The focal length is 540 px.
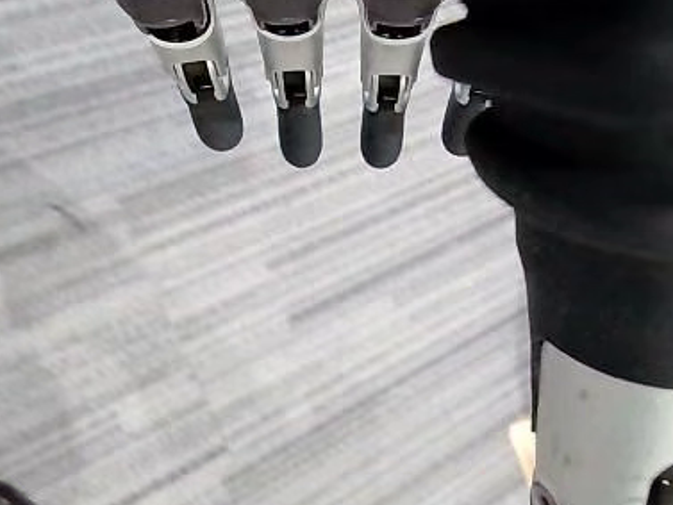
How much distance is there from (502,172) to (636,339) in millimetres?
26

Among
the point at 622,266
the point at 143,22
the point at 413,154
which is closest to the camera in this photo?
the point at 622,266

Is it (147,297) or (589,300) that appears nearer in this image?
(589,300)

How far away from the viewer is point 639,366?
0.065 meters

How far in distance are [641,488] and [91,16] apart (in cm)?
60.8

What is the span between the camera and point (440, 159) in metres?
0.701

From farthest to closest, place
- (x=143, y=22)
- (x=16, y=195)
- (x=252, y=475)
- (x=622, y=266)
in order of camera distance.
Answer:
(x=252, y=475) → (x=16, y=195) → (x=143, y=22) → (x=622, y=266)

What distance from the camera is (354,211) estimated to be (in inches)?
25.67

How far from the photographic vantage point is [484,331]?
2.371 ft

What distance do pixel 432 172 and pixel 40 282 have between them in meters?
0.460

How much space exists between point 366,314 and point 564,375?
1.923 feet

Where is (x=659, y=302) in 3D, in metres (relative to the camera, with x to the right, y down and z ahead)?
(0.037, 0.006, 0.060)

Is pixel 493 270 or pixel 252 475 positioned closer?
pixel 252 475

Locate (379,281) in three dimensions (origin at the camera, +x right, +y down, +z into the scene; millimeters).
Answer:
(53, 36, 664)

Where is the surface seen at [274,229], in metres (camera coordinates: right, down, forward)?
(-0.070, -0.025, 0.613)

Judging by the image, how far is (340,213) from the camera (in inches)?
25.37

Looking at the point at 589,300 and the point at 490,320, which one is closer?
the point at 589,300

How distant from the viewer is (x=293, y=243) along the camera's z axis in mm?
622

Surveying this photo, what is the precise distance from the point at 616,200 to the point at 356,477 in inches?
25.90

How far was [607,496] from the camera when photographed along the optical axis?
0.077 meters

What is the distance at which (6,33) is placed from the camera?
52.3cm

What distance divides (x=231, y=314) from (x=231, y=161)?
16.6 cm

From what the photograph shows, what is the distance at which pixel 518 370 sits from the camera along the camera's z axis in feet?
2.439
